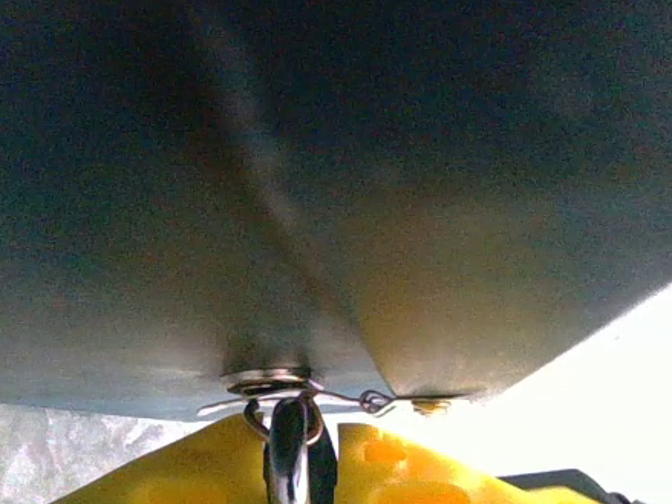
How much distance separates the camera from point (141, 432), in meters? Estimated at 0.168 m.
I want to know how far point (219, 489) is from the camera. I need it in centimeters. Looks like 7.0 cm.
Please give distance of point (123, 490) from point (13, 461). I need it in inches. About 2.4 in apart.
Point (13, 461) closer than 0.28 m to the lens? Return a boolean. true
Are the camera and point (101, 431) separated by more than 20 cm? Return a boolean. false
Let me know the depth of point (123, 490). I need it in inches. 2.7 in from the camera.
